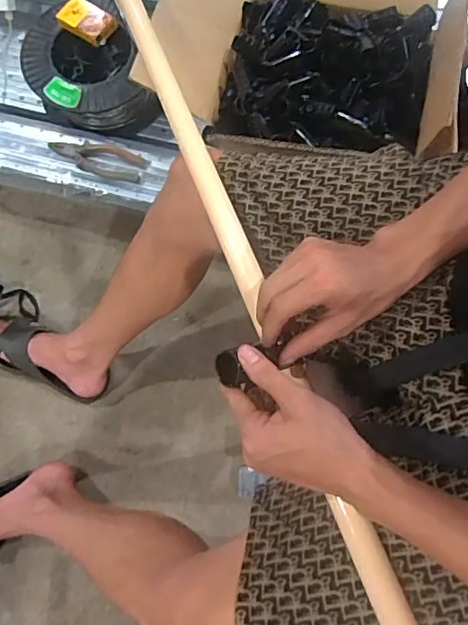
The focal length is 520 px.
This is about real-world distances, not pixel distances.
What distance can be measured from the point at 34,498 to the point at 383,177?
0.674 metres

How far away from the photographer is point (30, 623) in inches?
33.49

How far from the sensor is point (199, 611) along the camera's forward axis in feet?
1.653

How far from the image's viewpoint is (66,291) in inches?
37.90

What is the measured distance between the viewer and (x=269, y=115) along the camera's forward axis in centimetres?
76.3

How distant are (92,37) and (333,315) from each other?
2.279 ft

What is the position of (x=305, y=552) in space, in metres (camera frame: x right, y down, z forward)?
(0.063, 0.203, 0.472)

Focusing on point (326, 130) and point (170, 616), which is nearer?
point (170, 616)

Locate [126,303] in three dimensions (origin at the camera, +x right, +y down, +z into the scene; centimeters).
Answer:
(-14.8, -1.7, 72.2)

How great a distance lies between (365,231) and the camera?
1.610 feet

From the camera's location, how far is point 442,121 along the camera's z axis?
2.460ft

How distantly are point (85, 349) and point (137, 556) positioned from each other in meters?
0.314

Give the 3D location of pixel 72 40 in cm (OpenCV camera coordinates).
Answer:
(-28.3, -47.8, 86.6)

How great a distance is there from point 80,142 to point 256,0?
376 mm

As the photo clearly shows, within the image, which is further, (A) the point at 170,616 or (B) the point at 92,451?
(B) the point at 92,451

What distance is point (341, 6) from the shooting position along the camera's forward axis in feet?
2.665

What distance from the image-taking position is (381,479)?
1.283 feet

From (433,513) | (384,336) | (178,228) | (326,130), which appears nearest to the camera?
(433,513)

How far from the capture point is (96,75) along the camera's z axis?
33.35 inches

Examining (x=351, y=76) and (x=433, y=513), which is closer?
(x=433, y=513)

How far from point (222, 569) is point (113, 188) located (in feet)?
1.897

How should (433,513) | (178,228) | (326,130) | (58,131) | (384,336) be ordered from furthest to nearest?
1. (58,131)
2. (326,130)
3. (178,228)
4. (384,336)
5. (433,513)

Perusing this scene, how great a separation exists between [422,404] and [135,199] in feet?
1.859
